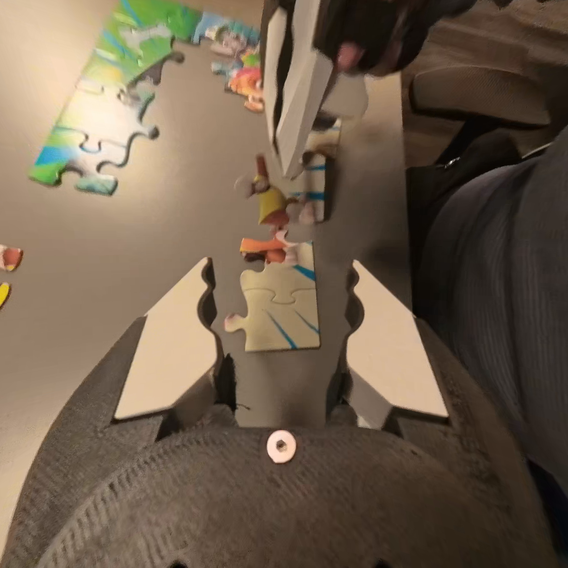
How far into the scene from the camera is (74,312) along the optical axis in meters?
0.165

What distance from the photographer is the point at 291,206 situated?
0.199 meters

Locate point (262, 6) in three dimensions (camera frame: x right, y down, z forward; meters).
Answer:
(-0.023, -0.297, 0.255)

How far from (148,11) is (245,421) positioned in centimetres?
38.0

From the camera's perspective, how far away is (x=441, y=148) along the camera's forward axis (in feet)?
3.822

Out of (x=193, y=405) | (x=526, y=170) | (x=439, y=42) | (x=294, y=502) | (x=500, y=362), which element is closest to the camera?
(x=294, y=502)

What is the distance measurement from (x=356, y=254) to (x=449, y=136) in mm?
1427

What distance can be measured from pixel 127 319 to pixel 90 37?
0.855 ft

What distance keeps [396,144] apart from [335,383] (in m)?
0.238

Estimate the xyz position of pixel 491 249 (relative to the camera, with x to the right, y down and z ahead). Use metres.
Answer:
(0.187, -0.031, 0.214)

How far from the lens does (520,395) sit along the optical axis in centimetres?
18.2

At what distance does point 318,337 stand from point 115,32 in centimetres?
33.2

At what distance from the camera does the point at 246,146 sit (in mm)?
215

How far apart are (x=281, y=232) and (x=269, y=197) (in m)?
0.038

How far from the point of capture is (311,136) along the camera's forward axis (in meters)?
0.228

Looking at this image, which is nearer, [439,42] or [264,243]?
[264,243]

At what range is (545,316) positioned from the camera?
16.3 centimetres

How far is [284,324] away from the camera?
0.185 meters

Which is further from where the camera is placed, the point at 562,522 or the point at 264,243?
the point at 562,522

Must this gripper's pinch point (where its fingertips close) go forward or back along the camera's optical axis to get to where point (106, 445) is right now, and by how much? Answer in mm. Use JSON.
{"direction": "back", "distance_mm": 99}

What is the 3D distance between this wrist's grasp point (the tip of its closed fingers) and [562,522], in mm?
404

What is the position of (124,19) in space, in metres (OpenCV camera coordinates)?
(-0.150, -0.250, 0.225)

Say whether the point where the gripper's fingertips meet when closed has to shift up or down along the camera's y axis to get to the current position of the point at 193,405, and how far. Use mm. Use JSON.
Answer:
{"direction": "down", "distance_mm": 48}

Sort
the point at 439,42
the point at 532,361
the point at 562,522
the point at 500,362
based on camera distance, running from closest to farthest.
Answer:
the point at 532,361 → the point at 500,362 → the point at 562,522 → the point at 439,42

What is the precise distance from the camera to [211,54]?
0.233 m

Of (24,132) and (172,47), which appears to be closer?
(24,132)

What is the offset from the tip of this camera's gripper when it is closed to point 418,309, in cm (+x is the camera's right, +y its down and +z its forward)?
(15.7, 4.5, 12.7)
